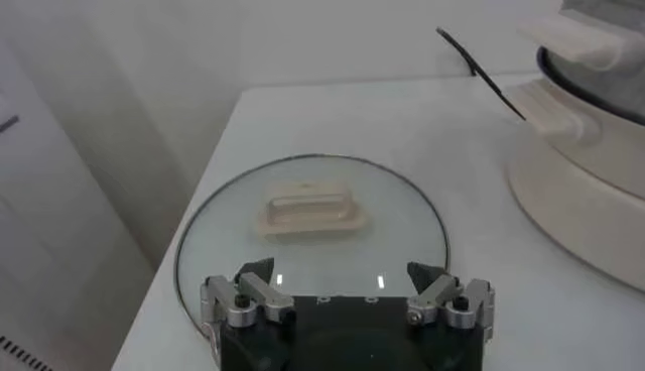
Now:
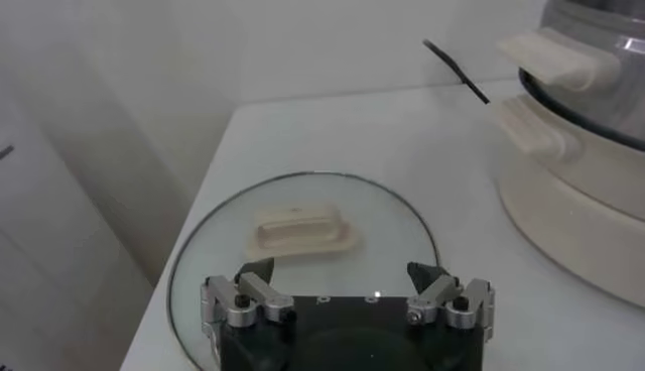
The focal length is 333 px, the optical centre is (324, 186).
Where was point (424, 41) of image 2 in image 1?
[437, 29]
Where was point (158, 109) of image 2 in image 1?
[166, 89]
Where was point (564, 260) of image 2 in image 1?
[574, 246]
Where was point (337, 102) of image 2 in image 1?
[346, 89]
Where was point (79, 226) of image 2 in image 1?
[82, 203]
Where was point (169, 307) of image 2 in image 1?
[177, 280]
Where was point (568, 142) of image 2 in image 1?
[586, 125]
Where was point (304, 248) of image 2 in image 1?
[314, 225]
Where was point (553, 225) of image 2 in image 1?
[565, 211]
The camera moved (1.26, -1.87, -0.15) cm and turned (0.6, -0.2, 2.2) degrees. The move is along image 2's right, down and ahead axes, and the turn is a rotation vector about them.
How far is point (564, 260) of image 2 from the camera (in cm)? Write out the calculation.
In image 1: (574, 246)
Lens distortion: small
With the camera's turn undone = (574, 246) rotated by (-0.6, 0.2, -2.2) degrees = (578, 240)
Shift in y = 240 − 260 = -20 px
Pixels from centre = 240 − 186 = 54 px
Depth = (focal length × move down − pixels from centre × move ahead) ÷ shift = (333 × (-1.87) − 54 × (-0.15)) ÷ (-20) = (-622.71 − (-8.1)) ÷ (-20) = -614.61 ÷ (-20) = 30.7 cm
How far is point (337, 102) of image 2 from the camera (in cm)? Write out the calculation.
In image 1: (346, 89)
Lens distortion: small
With the camera's turn undone = (346, 89) rotated by (-0.6, 0.2, -2.2) degrees = (343, 92)
Shift in y = 92 − 102 = -10 px
Pixels from centre = 92 − 186 = -94 px
Depth = (focal length × move down − pixels from centre × move ahead) ÷ shift = (333 × (-1.87) − (-94) × (-0.15)) ÷ (-10) = (-622.71 − 14.1) ÷ (-10) = -636.81 ÷ (-10) = 63.7 cm
